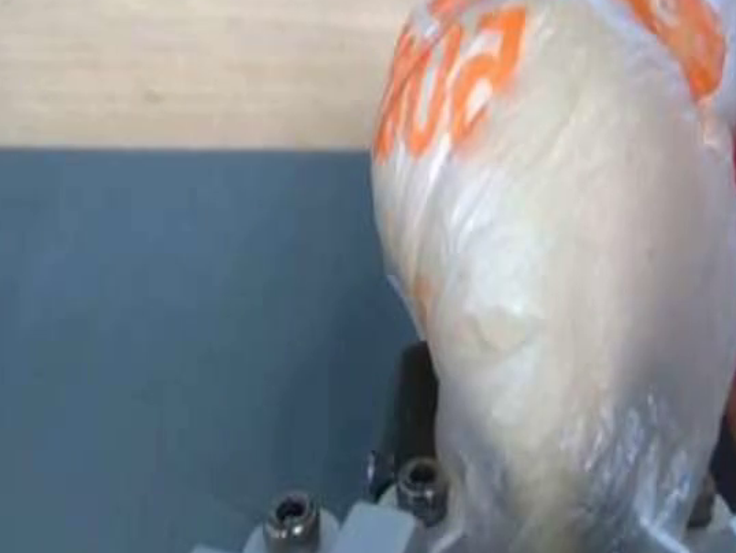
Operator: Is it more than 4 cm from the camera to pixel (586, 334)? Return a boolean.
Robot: true
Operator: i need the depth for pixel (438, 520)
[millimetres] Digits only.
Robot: 90
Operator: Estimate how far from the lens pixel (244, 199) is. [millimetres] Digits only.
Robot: 227
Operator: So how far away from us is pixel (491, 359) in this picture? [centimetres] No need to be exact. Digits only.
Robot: 9
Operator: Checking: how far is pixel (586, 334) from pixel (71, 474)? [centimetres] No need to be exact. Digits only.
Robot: 13
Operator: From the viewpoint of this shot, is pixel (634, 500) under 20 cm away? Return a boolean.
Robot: true
